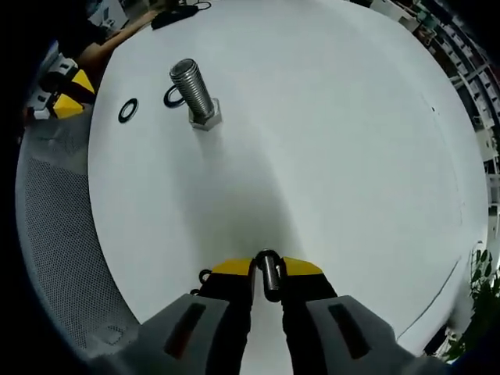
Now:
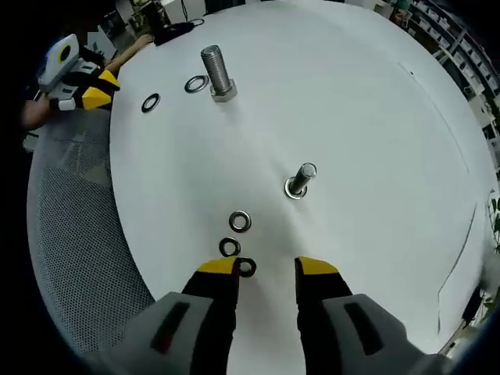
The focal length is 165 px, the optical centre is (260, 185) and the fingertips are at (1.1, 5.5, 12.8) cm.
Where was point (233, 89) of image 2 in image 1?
[215, 115]
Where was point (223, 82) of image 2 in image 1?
[204, 106]
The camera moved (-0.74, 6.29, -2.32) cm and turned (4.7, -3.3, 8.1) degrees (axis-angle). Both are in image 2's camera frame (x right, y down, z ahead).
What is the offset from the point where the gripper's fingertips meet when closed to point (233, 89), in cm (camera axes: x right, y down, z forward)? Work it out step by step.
Same point in image 1: (215, 115)
Lens distortion: too large to triangulate
Depth ≈ 16.0 cm
Right of the camera ≈ -3.0 cm
Down from the camera ≈ -10.7 cm
Offset = (right, down, depth) - fingertips = (-3.0, -10.7, 16.0) - (1.1, 5.5, 12.8) = (-4.1, -16.2, 3.2) cm
Between the fingers? no
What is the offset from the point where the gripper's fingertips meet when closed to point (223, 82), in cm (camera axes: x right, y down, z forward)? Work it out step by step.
Same point in image 1: (204, 106)
Lens distortion: too large to triangulate
Depth ≈ 14.9 cm
Right of the camera ≈ -3.9 cm
Down from the camera ≈ -11.1 cm
Offset = (right, down, depth) - fingertips = (-3.9, -11.1, 14.9) - (1.1, 5.5, 12.8) = (-5.0, -16.6, 2.1) cm
Between the fingers? no
